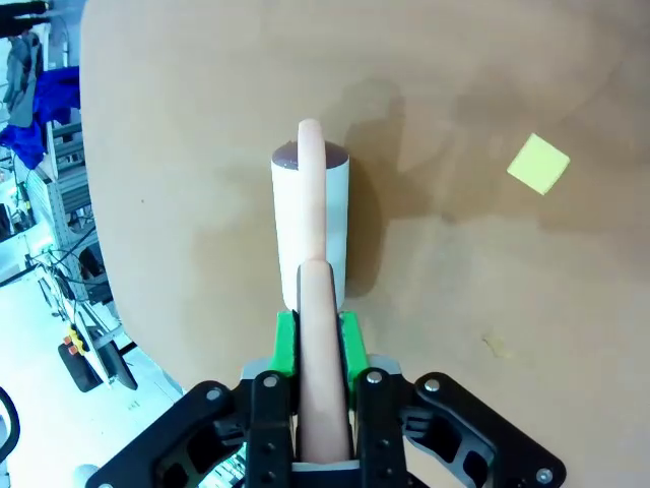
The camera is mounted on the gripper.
Point 379,209 sits 8.5 inches from the camera.
The straight-line distance between point 580,146 and point 558,442 is 7.7 inches.
Point 121,365 is at a depth of 83.3 inches.
The depth gap between point 366,440 and the farther point 558,442 is 4.4 inches.
